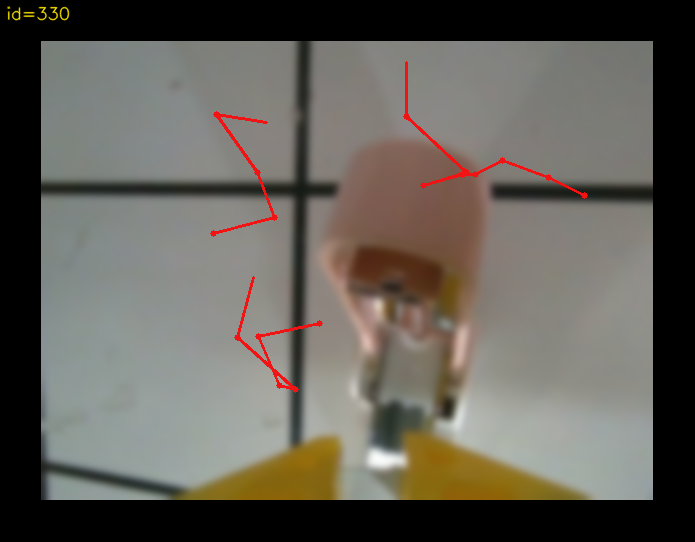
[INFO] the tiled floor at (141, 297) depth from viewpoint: 15.1 cm
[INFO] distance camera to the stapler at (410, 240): 5.7 cm
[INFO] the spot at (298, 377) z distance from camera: 13.7 cm
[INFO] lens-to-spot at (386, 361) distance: 10.0 cm
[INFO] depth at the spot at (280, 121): 13.4 cm
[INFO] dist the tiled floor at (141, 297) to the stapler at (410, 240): 12.1 cm
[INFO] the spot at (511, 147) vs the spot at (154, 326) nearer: The spot at (511, 147)
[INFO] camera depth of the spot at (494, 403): 12.1 cm
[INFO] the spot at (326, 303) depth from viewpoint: 13.3 cm
